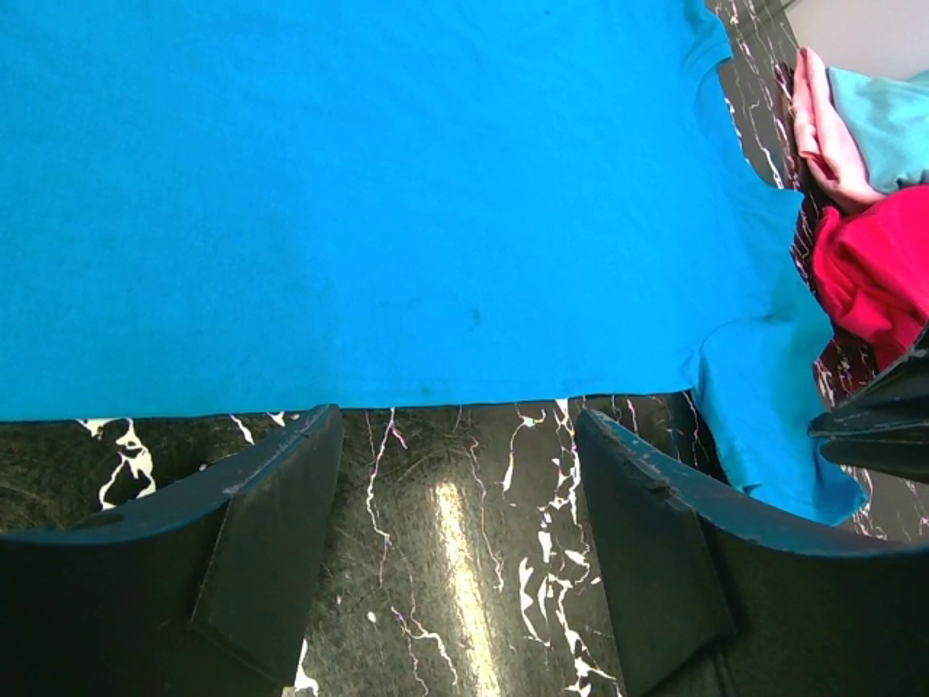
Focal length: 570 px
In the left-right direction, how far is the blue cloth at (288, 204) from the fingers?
78 mm to the left
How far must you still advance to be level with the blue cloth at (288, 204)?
Approx. 130 mm
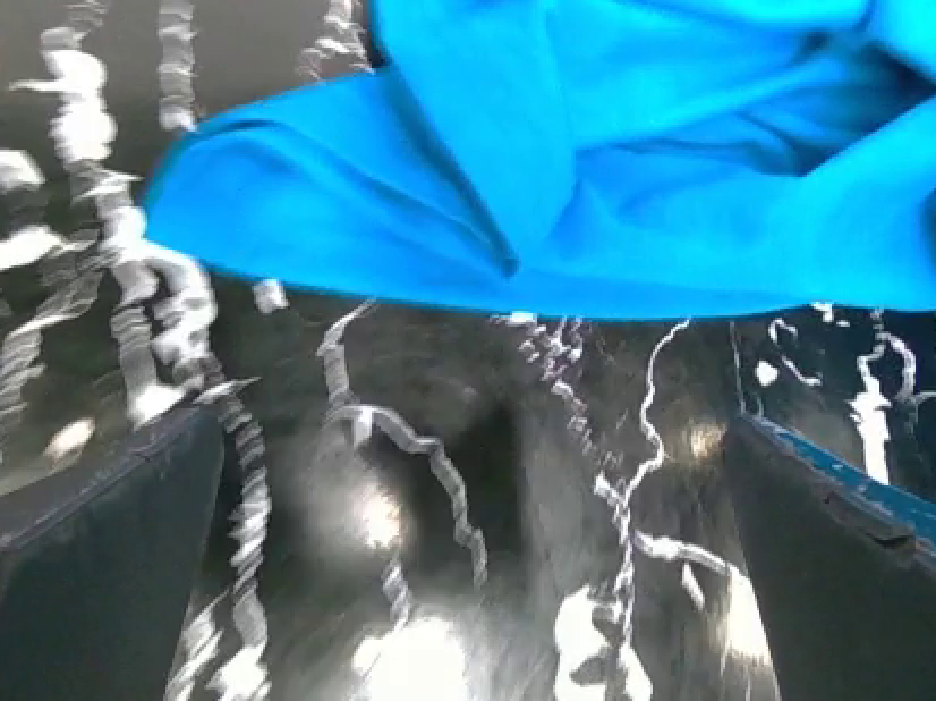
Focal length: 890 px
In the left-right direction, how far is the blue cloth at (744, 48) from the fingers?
72 mm to the right
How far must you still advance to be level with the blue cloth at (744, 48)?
Approx. 134 mm
